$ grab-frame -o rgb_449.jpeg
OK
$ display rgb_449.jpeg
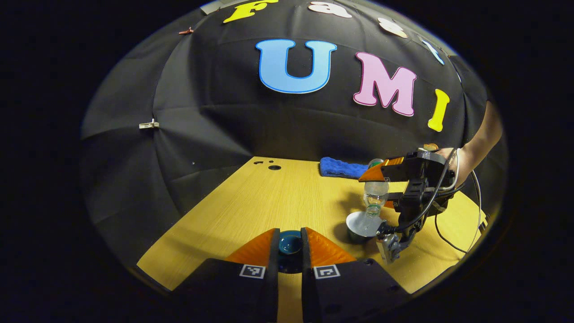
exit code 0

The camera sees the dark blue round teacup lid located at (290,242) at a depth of 0.111m.
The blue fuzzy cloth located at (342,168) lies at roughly 0.593m from the camera.
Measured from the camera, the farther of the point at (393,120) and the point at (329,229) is the point at (393,120).
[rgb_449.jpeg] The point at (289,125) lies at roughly 0.605m from the camera.
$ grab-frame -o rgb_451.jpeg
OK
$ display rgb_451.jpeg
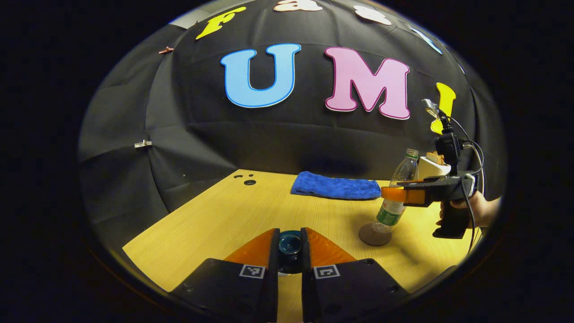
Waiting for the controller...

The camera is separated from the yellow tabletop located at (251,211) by 0.416m.
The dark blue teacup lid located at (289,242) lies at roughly 0.112m from the camera.
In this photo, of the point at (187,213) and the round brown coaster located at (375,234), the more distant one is the point at (187,213).
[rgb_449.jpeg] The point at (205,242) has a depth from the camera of 0.192m.
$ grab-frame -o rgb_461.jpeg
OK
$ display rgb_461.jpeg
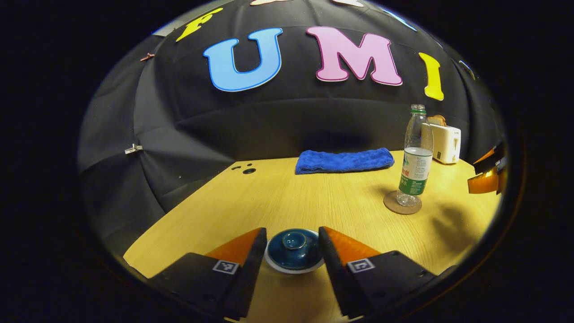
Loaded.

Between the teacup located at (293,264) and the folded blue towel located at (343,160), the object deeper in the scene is the folded blue towel.
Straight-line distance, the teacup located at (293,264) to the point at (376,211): 0.226m.
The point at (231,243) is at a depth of 0.096m.
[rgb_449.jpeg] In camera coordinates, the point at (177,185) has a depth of 0.515m.
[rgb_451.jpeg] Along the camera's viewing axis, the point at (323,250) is 0.089m out.
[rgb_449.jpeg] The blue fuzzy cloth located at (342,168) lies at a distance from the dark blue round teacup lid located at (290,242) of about 0.542m.
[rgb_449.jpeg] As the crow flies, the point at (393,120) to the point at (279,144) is 0.598m.
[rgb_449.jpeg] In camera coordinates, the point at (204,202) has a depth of 0.318m.
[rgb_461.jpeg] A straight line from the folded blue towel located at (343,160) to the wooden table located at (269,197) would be 0.308m long.
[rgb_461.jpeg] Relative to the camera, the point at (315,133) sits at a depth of 0.545m.
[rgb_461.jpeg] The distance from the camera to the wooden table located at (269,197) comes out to 0.360m.
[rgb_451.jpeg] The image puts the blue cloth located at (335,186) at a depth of 0.549m.
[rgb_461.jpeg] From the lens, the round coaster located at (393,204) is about 0.238m away.
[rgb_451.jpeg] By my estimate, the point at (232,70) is 0.436m from the camera.
